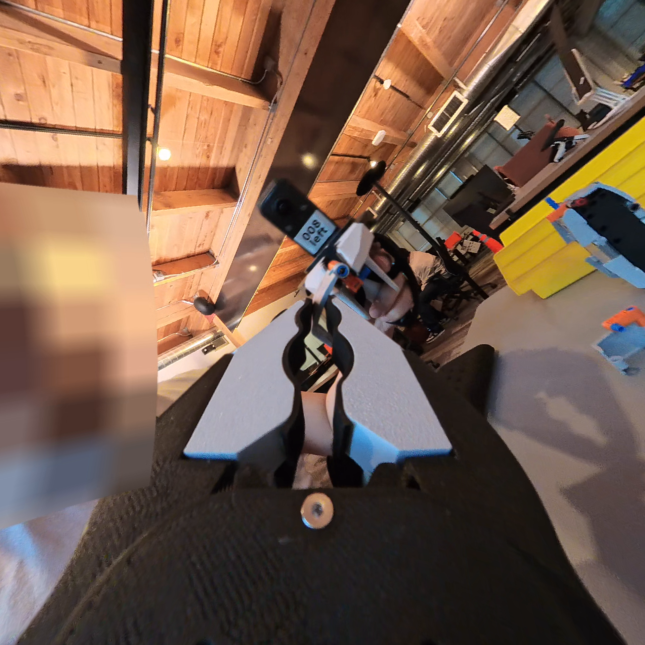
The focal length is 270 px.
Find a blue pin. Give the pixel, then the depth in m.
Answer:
(341,268), 0.155 m

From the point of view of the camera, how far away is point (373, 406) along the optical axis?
7.5cm

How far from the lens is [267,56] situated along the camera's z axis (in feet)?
8.73

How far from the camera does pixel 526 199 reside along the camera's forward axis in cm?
130.8

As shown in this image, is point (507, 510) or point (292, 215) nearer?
point (507, 510)

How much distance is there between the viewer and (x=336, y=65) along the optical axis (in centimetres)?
245.0

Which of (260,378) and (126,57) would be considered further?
(126,57)

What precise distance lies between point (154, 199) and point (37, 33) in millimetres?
1485

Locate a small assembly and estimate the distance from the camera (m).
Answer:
(625, 335), 0.212 m

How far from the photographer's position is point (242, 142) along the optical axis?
10.928 feet

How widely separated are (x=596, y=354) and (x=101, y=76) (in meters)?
3.13

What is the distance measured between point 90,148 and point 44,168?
37.1cm

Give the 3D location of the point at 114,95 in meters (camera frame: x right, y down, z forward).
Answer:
(-1.627, -1.776, 2.115)

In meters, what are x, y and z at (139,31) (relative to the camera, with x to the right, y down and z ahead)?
(-1.100, -1.752, 1.630)

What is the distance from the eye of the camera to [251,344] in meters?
0.10

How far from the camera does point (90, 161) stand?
2356 mm

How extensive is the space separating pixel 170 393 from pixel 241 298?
14.978 feet

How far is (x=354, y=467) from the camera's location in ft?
1.06

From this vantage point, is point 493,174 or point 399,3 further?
point 493,174

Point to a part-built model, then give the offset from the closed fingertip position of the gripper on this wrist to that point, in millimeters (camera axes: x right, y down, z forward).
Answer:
(600, 237), offset (263, -66, 101)
